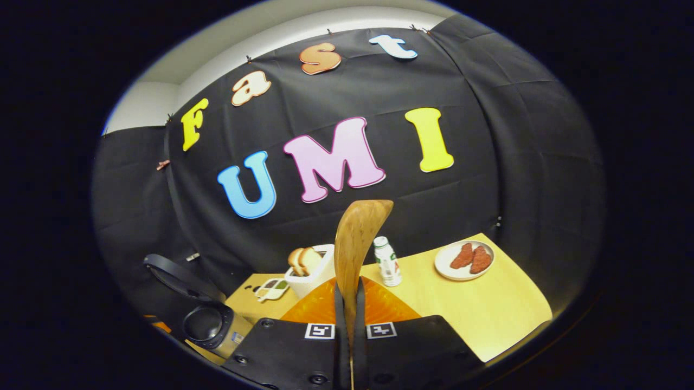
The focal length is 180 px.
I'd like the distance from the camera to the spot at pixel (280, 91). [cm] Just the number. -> 63
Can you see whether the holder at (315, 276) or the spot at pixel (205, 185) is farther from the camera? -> spot at pixel (205, 185)
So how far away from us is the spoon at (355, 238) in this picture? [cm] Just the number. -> 10
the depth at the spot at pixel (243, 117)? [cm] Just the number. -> 66
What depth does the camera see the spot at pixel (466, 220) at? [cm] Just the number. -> 67
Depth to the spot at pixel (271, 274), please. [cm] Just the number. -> 75
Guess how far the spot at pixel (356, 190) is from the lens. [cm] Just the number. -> 70
